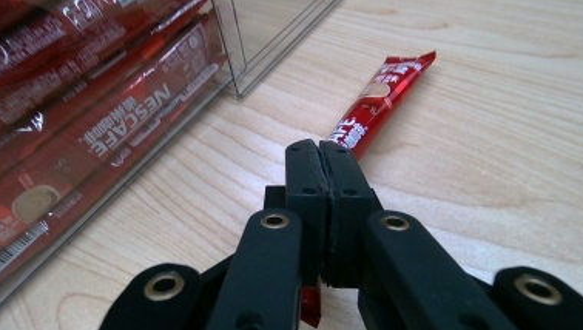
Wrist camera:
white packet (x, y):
Can't see any white packet.
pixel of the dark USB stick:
No dark USB stick in this image.
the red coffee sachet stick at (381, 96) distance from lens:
14 centimetres.
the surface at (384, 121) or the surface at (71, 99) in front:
The surface at (71, 99).
